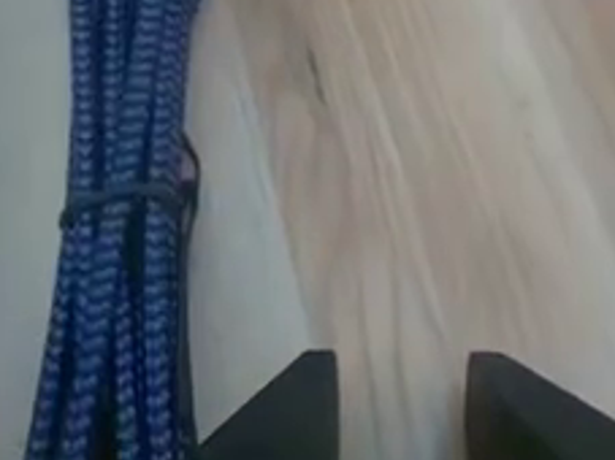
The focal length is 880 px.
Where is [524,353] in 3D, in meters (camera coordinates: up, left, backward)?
(-0.016, -0.028, -0.113)

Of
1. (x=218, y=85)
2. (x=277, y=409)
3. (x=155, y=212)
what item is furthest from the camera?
(x=218, y=85)

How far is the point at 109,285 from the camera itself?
0.346 feet

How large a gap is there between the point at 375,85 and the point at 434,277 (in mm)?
33

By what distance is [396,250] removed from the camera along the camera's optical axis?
121 millimetres

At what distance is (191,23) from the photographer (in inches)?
5.22

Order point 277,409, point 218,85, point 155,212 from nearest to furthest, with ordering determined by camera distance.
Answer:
point 277,409
point 155,212
point 218,85

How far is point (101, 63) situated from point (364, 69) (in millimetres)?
39

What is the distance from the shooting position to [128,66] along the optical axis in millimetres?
124

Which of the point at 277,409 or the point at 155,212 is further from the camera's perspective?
the point at 155,212

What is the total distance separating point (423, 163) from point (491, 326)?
1.03 inches

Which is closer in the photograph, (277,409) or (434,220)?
(277,409)

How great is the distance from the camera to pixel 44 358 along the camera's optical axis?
0.10m

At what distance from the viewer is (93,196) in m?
0.11

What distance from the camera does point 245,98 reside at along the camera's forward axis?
13.3cm

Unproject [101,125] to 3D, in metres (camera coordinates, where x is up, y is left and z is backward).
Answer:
(0.014, 0.028, -0.120)

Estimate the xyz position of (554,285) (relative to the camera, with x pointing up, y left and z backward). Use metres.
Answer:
(-0.007, -0.033, -0.118)

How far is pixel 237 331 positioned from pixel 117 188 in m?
0.02

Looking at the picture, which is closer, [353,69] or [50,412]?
[50,412]

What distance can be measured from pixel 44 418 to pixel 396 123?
64mm

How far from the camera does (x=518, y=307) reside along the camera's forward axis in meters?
0.12

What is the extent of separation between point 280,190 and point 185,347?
0.03 m

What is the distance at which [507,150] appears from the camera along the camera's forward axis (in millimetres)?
128
